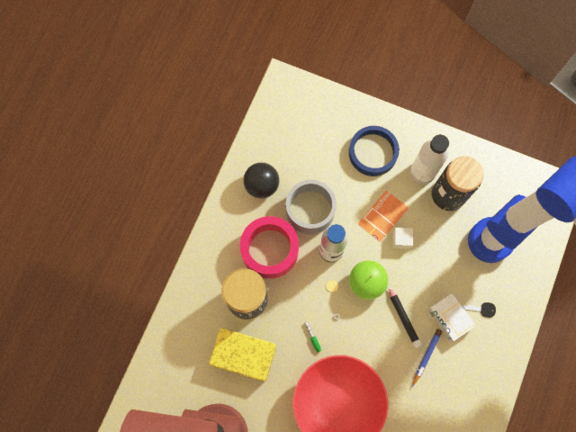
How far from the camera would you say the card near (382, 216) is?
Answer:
129.5 cm.
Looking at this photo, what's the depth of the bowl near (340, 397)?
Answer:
121.1 cm.
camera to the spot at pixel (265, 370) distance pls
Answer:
119.0 cm.
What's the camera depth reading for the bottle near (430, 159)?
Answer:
119.8 cm.
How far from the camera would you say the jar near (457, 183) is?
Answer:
117.2 cm.
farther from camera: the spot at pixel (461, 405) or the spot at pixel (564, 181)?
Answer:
The spot at pixel (461, 405).
